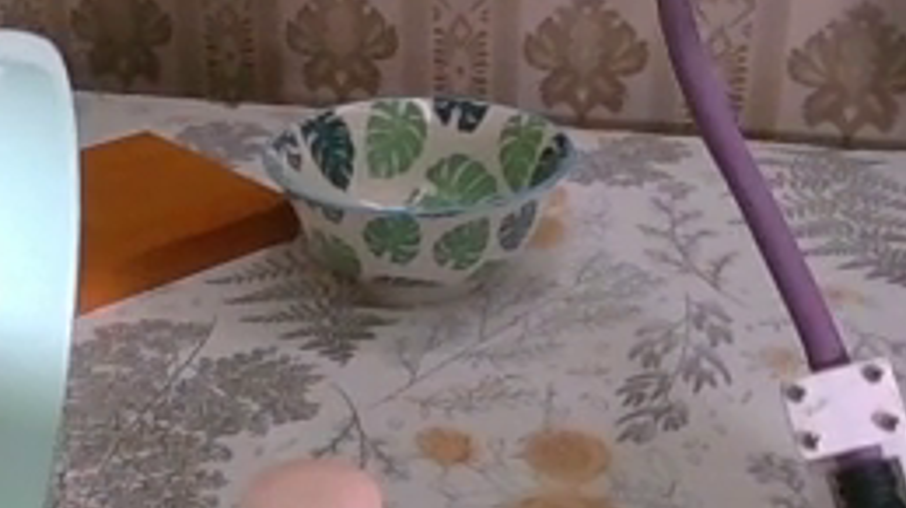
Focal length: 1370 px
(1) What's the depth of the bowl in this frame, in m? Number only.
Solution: 0.591
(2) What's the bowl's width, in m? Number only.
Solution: 0.093
